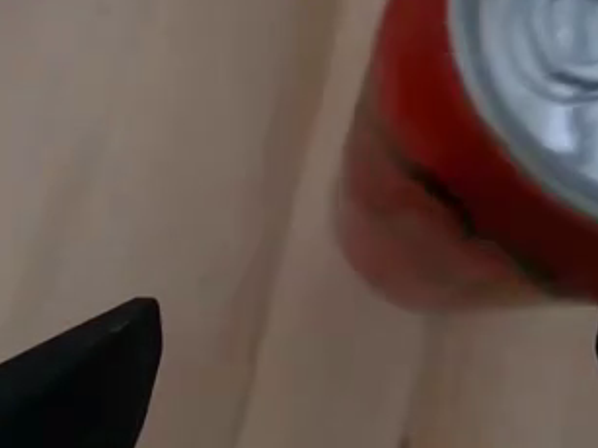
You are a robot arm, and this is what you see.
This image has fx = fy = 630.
From where the camera sits, does the surface at 312,267 lie nearer than the surface at 12,392? -> No.
Is the surface at 489,117 further back in the scene than the surface at 256,318? -> No.
Report the point-to-point distance between the surface at 256,318 and the surface at 63,425. -> 113 millimeters.
Quick one: how much further out is the surface at 275,209 than the surface at 573,145? -> 123 millimeters.
How far does the surface at 63,425 lie from the point of view of this shot? -> 76 millimeters.
